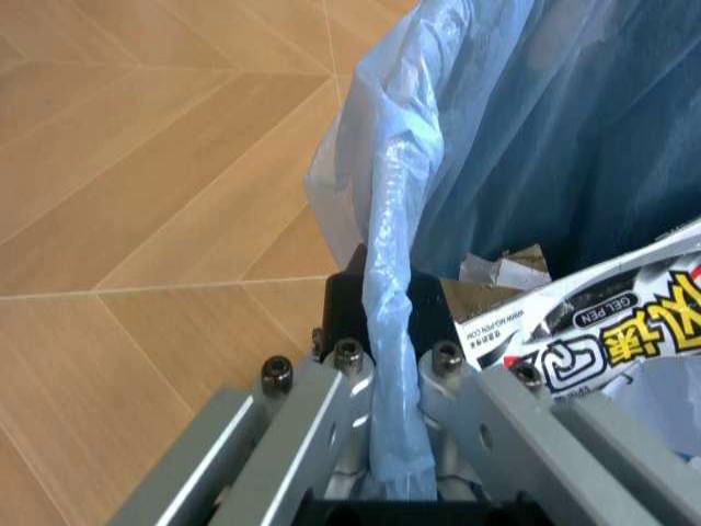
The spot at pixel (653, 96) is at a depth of 17.2 centimetres.
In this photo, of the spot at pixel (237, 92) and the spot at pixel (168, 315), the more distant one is the spot at pixel (237, 92).
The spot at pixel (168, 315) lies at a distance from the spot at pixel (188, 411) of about 11.2 centimetres.
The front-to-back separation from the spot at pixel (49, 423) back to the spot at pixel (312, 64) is 38.6 centimetres.
